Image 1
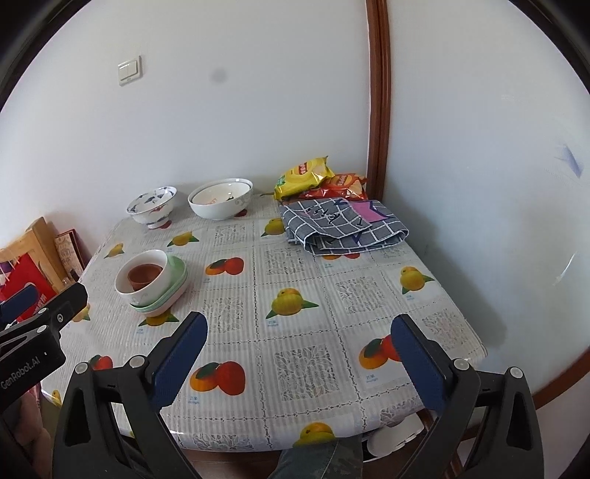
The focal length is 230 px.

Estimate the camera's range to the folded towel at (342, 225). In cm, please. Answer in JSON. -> {"result_cm": 51.7}
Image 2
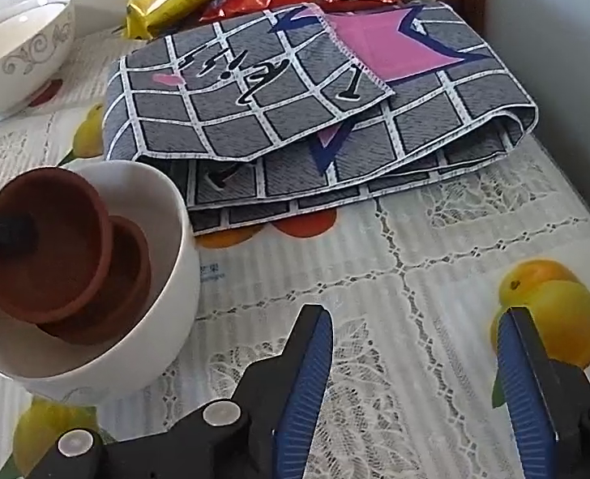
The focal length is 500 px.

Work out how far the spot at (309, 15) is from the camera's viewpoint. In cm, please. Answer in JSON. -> {"result_cm": 33.1}
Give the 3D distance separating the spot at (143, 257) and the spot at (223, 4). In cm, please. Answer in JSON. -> {"result_cm": 30.5}
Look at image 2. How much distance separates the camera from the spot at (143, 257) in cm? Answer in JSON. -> {"result_cm": 22.4}
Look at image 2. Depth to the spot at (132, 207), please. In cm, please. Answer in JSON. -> {"result_cm": 24.4}
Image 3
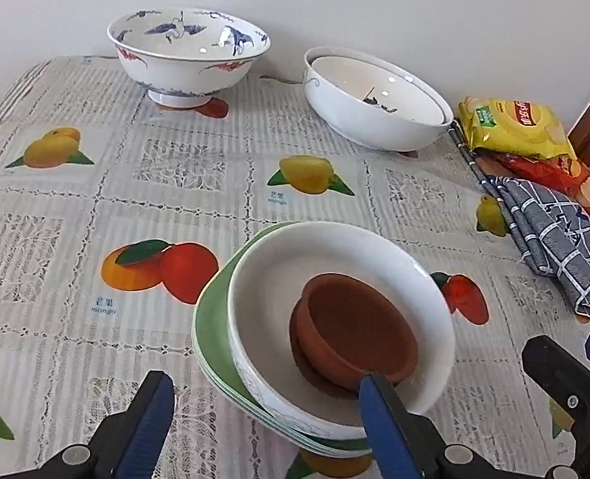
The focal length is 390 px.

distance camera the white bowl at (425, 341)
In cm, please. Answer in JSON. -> {"result_cm": 20.5}
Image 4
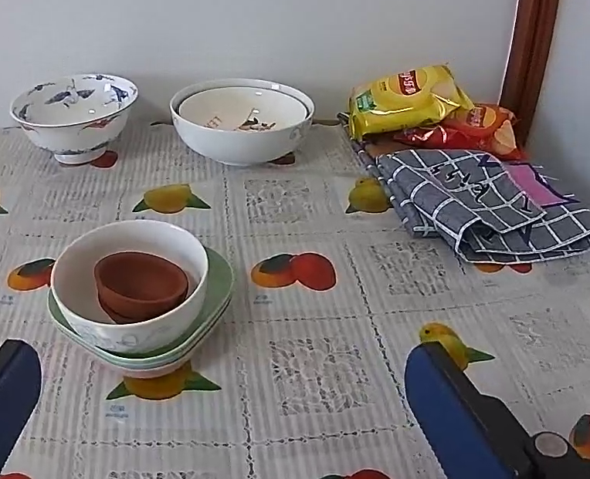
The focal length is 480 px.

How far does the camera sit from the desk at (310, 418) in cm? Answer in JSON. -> {"result_cm": 34.2}
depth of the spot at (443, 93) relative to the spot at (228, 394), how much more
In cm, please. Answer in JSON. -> {"result_cm": 28.1}
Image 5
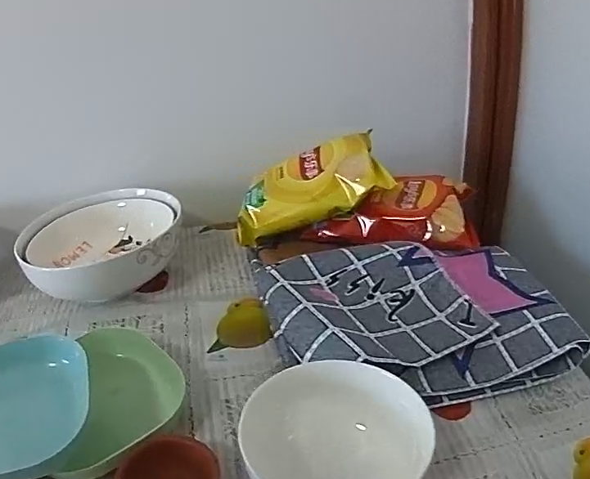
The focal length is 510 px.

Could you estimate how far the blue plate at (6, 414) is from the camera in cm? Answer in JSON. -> {"result_cm": 32.8}
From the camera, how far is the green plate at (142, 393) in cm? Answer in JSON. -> {"result_cm": 39.4}
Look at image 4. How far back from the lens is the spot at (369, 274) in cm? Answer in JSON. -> {"result_cm": 47.7}
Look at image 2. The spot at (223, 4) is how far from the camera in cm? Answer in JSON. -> {"result_cm": 43.0}
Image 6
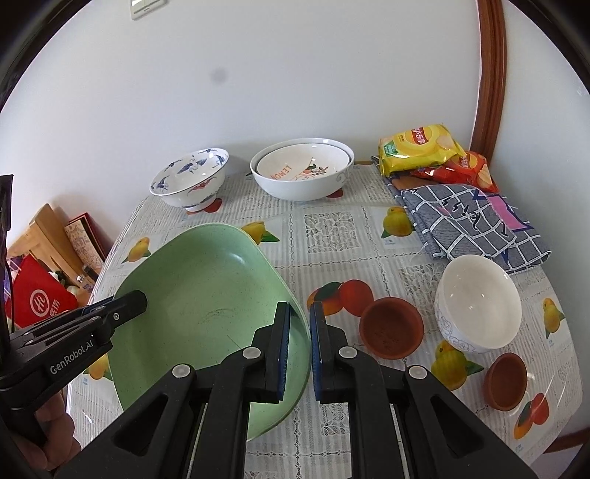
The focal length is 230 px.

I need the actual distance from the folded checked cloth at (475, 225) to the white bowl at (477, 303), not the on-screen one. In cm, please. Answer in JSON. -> {"result_cm": 14.4}
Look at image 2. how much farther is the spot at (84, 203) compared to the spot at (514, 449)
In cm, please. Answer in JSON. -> {"result_cm": 4.9}
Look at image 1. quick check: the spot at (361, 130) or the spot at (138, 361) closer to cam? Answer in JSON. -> {"result": "spot at (138, 361)"}
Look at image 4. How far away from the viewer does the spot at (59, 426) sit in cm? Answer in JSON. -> {"result_cm": 30.2}
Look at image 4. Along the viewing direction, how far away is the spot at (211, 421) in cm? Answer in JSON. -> {"result_cm": 33.1}
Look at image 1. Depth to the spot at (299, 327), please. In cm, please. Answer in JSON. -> {"result_cm": 34.0}
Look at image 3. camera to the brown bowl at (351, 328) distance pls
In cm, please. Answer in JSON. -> {"result_cm": 20.1}
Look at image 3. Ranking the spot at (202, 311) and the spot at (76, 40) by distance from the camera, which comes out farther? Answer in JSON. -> {"result": "spot at (76, 40)"}
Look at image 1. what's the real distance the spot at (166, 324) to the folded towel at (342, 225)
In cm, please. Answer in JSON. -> {"result_cm": 42.5}
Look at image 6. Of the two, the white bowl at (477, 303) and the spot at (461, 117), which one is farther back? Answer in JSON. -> {"result": "spot at (461, 117)"}
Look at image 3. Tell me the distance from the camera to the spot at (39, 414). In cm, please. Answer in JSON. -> {"result_cm": 16.8}
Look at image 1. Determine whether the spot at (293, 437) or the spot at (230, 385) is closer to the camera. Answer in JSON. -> {"result": "spot at (293, 437)"}
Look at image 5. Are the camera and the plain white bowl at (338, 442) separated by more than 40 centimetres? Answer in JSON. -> {"result": false}
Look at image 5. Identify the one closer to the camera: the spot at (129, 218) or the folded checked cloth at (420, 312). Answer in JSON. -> {"result": "folded checked cloth at (420, 312)"}
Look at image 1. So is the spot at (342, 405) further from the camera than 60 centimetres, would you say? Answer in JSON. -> {"result": false}
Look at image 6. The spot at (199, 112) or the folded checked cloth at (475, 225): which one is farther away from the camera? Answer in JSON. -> {"result": "spot at (199, 112)"}
